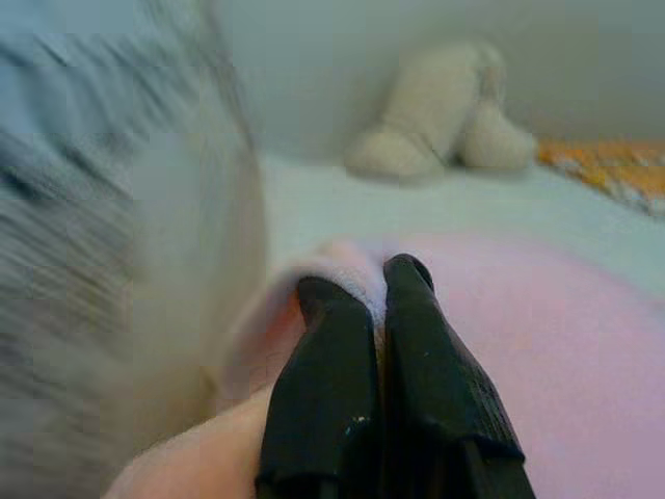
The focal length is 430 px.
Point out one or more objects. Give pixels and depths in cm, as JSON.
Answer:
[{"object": "orange patterned cloth", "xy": [607, 172], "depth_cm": 115.5}, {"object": "pale cream plush toy", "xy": [443, 109], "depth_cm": 96.1}]

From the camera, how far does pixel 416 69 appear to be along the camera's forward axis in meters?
0.977

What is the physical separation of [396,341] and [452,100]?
98.5 centimetres

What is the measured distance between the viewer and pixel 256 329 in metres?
0.119

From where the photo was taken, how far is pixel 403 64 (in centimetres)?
98.1

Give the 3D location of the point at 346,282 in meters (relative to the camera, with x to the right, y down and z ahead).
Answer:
(0.002, 0.007, 0.084)

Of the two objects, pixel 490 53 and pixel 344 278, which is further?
pixel 490 53

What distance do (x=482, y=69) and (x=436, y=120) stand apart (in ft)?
0.481

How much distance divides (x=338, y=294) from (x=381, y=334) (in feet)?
0.039

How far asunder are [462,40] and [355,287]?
1.068 meters

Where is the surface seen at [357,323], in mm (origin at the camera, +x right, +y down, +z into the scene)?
(4, 13, 73)

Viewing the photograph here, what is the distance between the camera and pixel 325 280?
89 mm

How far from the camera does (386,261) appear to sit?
100mm

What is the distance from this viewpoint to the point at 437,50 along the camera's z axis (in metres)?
0.967

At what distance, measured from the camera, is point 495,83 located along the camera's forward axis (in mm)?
946

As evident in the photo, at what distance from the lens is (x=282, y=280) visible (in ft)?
0.346
